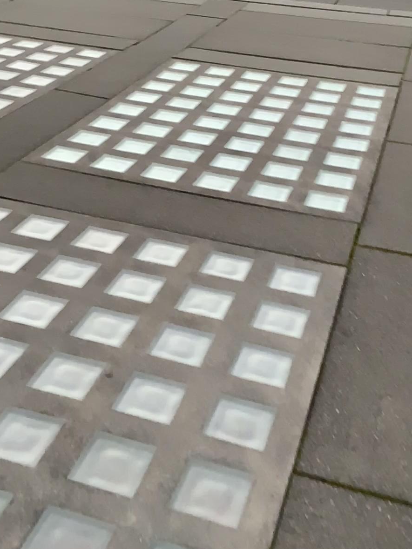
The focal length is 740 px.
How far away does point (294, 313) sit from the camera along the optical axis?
264cm

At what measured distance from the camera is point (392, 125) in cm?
435

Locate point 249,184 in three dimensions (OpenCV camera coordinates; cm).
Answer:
(21, -43, 356)

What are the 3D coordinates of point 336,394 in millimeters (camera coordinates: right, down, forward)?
(389, 353, 2274)

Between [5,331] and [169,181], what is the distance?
134 cm

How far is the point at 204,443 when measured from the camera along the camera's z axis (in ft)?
6.80

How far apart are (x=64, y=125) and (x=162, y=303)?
182 cm

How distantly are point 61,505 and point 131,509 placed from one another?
0.17 metres

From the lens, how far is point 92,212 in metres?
3.22

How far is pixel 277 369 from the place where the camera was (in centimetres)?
238

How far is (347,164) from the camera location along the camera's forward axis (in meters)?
3.85

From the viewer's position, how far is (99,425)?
2.10 meters

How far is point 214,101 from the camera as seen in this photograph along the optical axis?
456 centimetres

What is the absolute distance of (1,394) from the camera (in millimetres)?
2195

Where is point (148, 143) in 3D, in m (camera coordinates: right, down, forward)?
(-0.31, -0.70, 3.94)

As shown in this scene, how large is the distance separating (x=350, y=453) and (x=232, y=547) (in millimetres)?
452
